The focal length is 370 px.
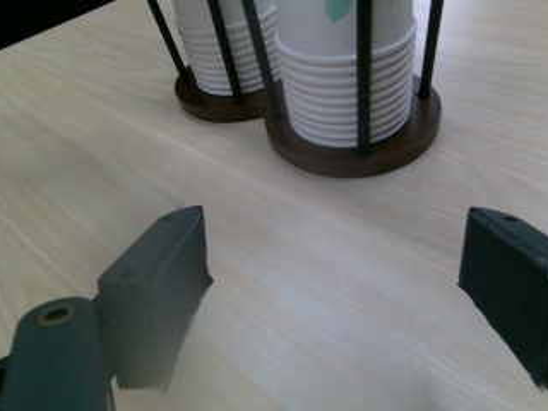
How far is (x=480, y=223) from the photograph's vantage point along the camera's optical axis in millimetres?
86

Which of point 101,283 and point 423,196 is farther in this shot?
point 423,196

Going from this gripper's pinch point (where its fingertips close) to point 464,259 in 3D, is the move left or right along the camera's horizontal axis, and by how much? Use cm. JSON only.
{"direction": "right", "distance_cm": 3.3}

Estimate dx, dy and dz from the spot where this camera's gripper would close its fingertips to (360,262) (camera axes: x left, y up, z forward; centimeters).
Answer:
(-2.2, -1.9, 5.3)

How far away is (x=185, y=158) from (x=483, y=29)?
0.257 meters

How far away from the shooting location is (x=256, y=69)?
24.9cm

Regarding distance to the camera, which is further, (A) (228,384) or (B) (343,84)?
(B) (343,84)

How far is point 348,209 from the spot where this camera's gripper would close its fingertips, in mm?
78

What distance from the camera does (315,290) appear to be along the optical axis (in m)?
0.160

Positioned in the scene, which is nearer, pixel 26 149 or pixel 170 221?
pixel 170 221

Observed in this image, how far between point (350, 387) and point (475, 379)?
0.043 meters

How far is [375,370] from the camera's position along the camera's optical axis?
0.132 metres

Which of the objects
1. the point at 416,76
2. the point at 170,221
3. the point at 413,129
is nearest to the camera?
the point at 170,221

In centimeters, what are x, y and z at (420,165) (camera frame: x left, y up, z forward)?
(-8.0, 2.2, 19.8)

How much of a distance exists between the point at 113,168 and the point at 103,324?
200 millimetres

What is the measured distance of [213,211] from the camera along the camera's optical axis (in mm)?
204

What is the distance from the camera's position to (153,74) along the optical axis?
33.7 cm

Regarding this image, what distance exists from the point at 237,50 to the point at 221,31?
0.020 metres

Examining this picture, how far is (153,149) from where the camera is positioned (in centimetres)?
25.6

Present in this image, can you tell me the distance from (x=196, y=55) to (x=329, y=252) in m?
0.166

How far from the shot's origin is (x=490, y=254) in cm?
8.3

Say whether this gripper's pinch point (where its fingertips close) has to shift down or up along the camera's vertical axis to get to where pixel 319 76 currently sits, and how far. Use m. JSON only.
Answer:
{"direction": "up", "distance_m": 0.068}

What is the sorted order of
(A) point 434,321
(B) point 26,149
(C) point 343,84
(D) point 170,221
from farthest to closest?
(B) point 26,149
(C) point 343,84
(A) point 434,321
(D) point 170,221

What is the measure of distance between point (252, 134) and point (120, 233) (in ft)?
0.330

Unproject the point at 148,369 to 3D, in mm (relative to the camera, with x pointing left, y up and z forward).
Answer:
(23, -30, 71)

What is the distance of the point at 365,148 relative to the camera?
0.190 metres

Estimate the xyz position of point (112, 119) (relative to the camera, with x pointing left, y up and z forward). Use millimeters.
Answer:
(124, 67, 296)
